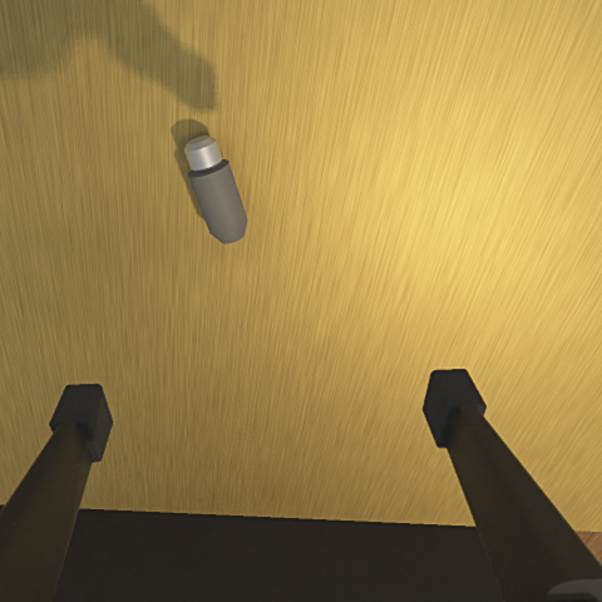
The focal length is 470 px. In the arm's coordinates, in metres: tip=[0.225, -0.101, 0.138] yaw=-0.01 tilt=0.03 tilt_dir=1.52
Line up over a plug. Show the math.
Plug: pixel (216, 190)
Spot straight below the gripper: (258, 212)
Error right in the image ~ -0.019 m
Error up in the image ~ 0.022 m
Image right, in the arm's axes = (cos(yaw), sin(yaw)) = (cos(-0.01), sin(-0.01)) = (1.000, -0.010)
Image up, in the arm's axes = (-sin(yaw), cos(yaw)) = (0.010, 1.000)
Move = error right * image right + error up * image up = -0.019 * (1.000, -0.010) + 0.022 * (0.010, 1.000) = (-0.019, 0.022) m
Target = tip + move = (0.225, -0.101) + (-0.019, 0.022) = (0.206, -0.079) m
Length of the move = sqrt((-0.019)**2 + 0.022**2) = 0.029 m
Lined up already (within 0.02 m)? 0.029 >= 0.02, so no
